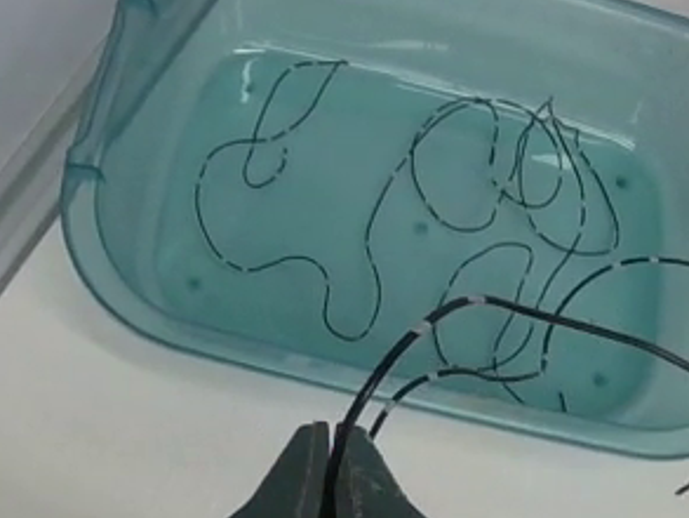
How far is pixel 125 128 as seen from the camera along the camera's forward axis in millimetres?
481

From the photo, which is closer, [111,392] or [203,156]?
[111,392]

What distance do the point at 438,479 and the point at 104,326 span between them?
0.199 metres

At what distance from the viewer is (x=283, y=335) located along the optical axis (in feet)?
1.666

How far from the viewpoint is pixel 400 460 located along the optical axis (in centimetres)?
49.2

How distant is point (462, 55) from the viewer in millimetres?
567

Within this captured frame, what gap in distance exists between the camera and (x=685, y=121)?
1.813ft

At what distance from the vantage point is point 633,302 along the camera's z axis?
0.548 m

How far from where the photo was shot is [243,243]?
20.71 inches

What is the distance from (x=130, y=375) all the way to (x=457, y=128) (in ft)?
0.805

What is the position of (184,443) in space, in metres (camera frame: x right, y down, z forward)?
(-0.087, 0.098, 0.479)

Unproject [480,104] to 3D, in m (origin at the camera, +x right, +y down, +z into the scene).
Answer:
(0.081, -0.094, 0.580)

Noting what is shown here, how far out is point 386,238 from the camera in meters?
0.538

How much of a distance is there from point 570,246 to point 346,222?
135 mm

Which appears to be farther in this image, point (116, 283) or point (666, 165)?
point (666, 165)

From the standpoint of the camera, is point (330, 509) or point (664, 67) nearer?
point (330, 509)

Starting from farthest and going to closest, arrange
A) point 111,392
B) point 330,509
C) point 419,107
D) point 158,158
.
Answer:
point 419,107 > point 158,158 > point 111,392 > point 330,509

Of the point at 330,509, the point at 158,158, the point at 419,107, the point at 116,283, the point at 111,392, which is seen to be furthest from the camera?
the point at 419,107

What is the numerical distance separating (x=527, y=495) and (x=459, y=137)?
0.711ft

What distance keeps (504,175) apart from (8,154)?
29.9 centimetres

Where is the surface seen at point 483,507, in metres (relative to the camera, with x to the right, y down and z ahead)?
(0.072, 0.134, 0.490)

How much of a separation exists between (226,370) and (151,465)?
2.52 inches

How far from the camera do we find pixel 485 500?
1.610ft
